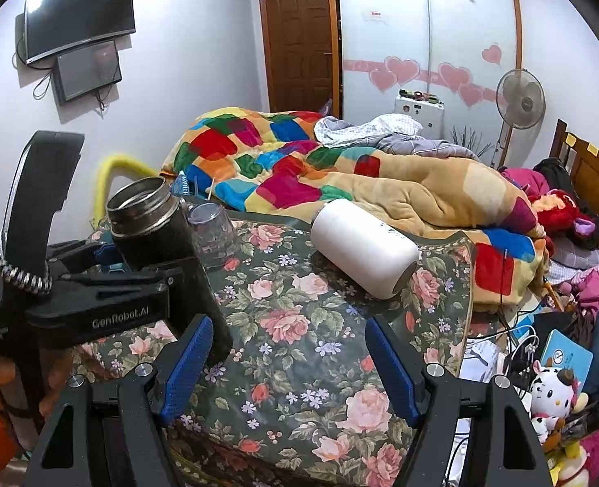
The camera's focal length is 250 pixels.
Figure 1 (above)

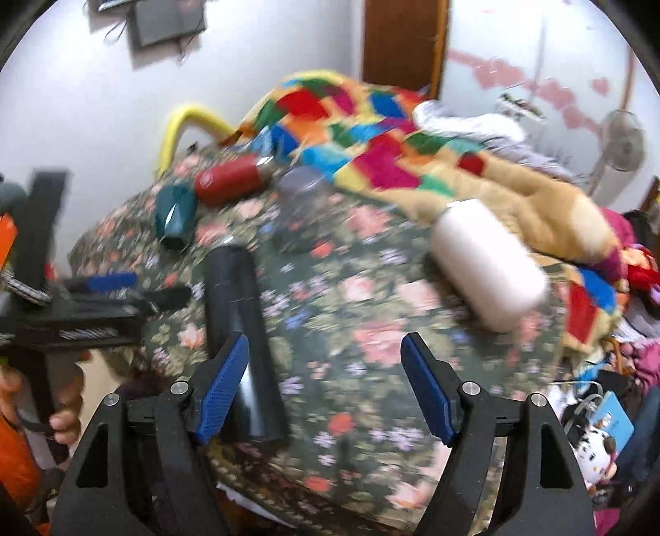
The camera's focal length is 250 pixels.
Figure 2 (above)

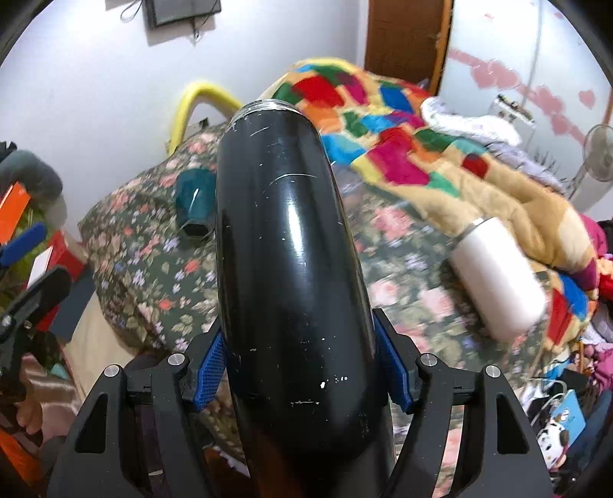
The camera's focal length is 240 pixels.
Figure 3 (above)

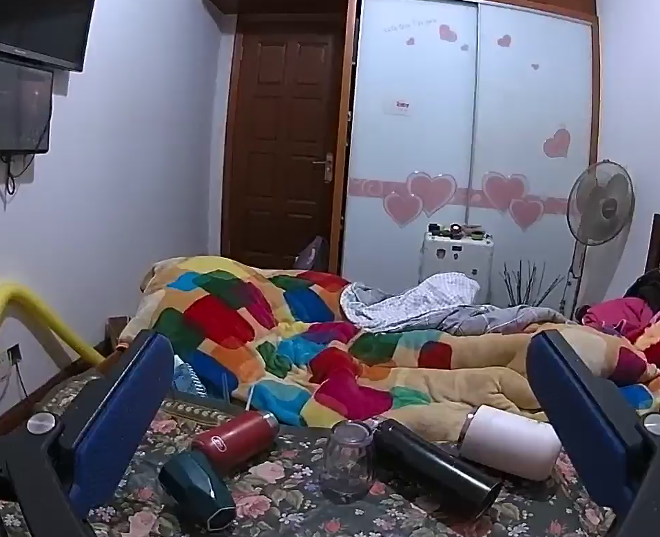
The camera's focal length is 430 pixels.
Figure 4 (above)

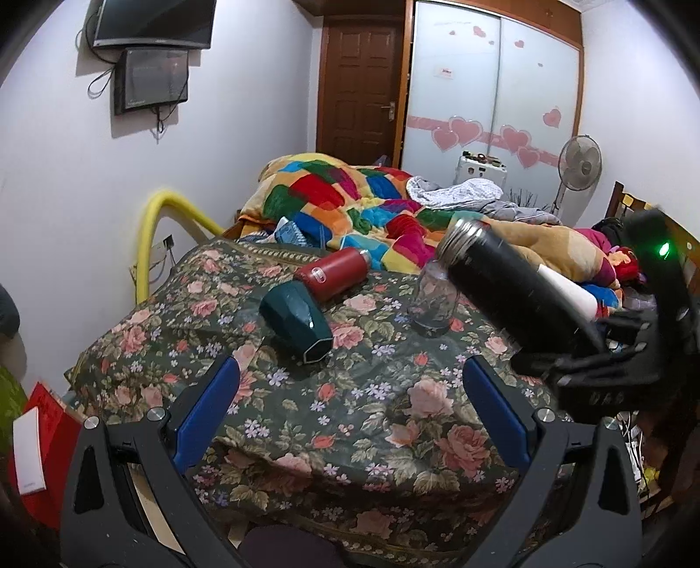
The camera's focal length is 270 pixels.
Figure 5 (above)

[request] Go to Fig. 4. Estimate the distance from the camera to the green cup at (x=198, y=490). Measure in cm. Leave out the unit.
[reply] 40.8
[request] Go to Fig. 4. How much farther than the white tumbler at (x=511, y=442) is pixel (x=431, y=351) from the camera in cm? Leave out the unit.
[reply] 51.7
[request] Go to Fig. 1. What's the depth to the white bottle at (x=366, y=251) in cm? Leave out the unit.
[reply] 27.7
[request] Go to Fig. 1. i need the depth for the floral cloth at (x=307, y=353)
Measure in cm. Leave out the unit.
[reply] 26.4
